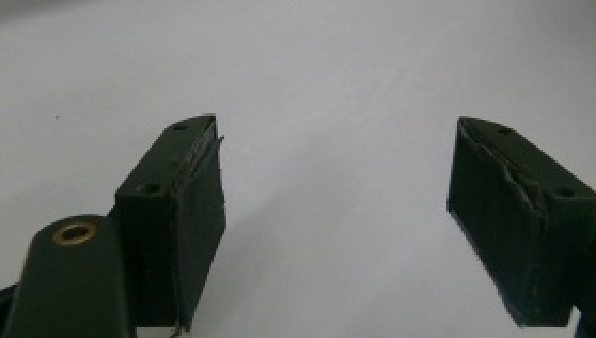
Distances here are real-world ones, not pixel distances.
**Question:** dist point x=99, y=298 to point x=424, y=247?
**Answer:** approximately 0.121 m

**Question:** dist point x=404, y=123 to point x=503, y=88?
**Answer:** approximately 0.067 m

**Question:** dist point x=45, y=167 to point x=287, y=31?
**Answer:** approximately 0.108 m

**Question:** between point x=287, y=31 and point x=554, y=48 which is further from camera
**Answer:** point x=554, y=48

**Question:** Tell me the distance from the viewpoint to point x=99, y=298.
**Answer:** approximately 0.063 m

